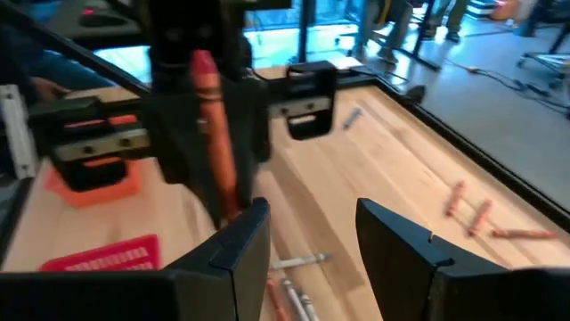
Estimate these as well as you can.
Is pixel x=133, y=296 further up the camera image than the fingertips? No
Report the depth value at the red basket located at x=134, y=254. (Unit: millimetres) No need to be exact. 321 millimetres
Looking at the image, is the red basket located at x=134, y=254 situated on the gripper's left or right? Left
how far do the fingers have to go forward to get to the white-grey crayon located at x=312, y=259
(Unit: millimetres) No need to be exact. 204 millimetres
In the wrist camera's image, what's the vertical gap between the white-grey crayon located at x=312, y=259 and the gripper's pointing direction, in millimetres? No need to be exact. Down 191 millimetres
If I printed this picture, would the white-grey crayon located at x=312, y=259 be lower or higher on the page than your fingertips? Lower
